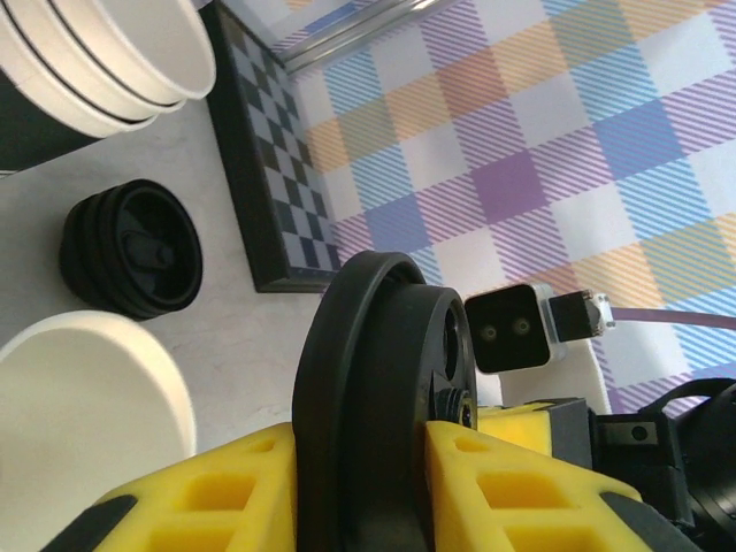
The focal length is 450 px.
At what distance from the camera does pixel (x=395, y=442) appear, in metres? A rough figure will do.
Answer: 0.08 m
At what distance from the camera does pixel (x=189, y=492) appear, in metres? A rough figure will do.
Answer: 0.07 m
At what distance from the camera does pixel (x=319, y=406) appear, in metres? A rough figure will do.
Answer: 0.08 m
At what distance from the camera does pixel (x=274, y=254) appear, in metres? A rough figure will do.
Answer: 0.49 m
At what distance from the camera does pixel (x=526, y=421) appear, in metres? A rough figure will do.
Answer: 0.15 m
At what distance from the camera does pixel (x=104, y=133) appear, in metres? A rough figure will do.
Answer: 0.21 m
